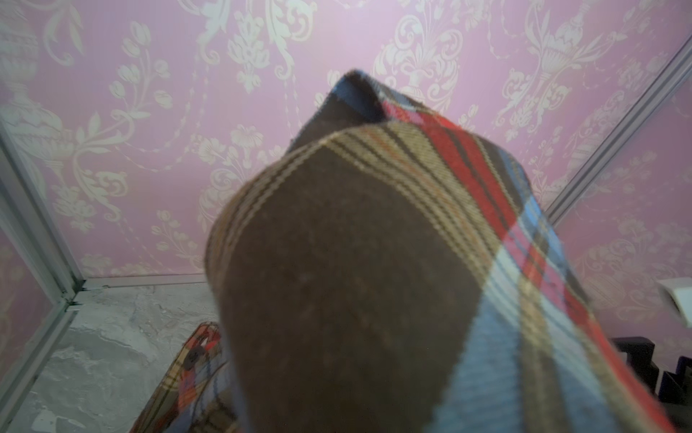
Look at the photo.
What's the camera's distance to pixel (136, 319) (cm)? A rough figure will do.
Approximately 44 cm.
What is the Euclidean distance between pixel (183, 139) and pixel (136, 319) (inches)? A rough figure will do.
roughly 13 in
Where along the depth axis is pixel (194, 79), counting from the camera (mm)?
356 mm.
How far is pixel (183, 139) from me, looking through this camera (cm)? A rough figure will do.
Estimated at 40 cm.
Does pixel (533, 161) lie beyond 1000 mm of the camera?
no
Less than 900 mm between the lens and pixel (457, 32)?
yes
